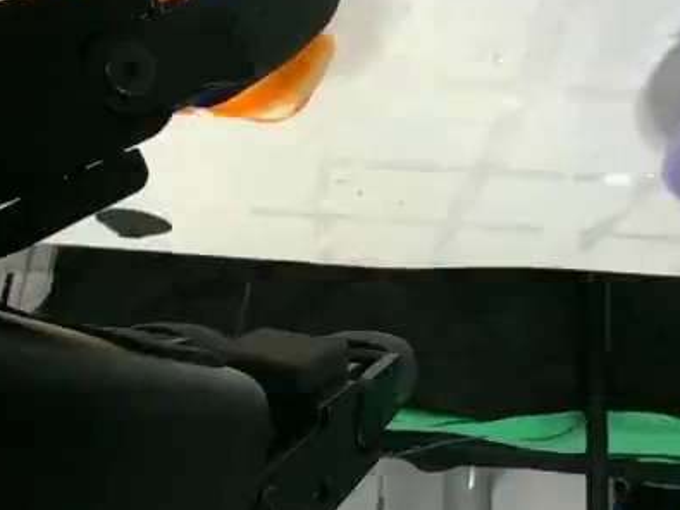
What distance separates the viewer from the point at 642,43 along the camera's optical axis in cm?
25.1

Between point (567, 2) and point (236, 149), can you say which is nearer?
point (567, 2)

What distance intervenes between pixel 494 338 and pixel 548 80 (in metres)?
0.57

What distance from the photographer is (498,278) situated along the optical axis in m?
0.82

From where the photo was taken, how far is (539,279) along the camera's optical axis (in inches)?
32.37

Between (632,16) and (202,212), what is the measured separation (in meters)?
0.30

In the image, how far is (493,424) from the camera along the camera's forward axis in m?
0.84

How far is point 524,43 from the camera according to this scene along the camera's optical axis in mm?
255

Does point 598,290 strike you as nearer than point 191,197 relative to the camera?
No

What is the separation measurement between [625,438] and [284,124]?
762mm

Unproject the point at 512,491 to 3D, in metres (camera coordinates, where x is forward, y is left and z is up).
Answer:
(1.623, -0.398, -0.552)

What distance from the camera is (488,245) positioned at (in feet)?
1.58

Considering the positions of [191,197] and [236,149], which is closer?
[236,149]

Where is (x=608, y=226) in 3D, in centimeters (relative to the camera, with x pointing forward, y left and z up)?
(43.6, -16.7, 1.8)

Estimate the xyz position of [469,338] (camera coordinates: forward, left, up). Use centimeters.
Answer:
(81.4, -15.0, -9.8)

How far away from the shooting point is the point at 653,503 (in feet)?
11.40

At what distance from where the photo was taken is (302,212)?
44.1cm

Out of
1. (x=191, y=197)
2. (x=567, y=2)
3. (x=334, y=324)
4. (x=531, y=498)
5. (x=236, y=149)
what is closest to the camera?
(x=567, y=2)

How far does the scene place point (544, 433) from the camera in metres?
0.88

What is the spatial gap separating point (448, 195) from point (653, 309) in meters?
0.53

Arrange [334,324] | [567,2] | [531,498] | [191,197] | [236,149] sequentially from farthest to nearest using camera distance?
[531,498] > [334,324] > [191,197] > [236,149] > [567,2]

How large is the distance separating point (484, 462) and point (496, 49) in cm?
95.5
